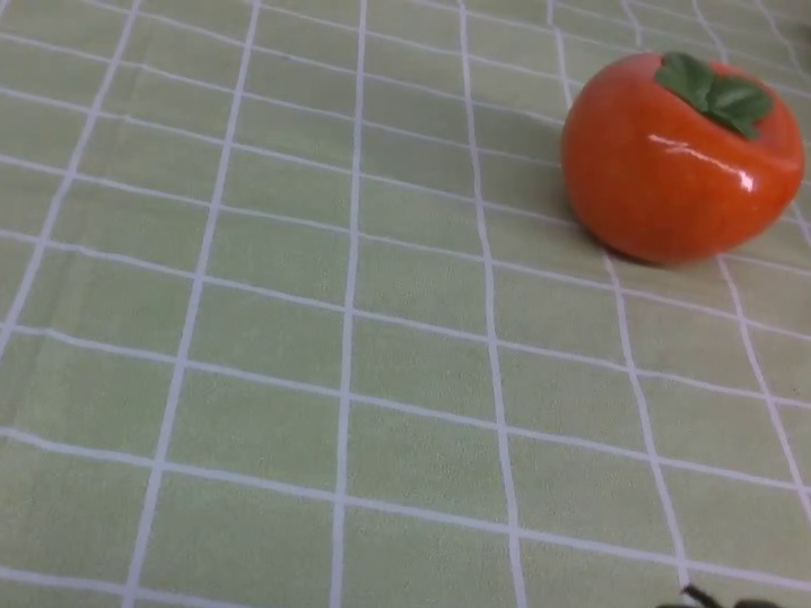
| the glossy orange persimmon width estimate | 3.2 inches |
